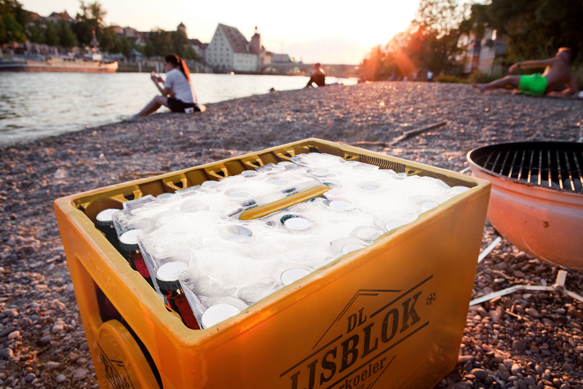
the yellow plastic handle at pixel 283,202 camera range: 46.1 cm
the beer bottle at pixel 175,291 depth value: 37.0 cm
the bottle cap at pixel 291,272 distance from lens: 36.1 cm
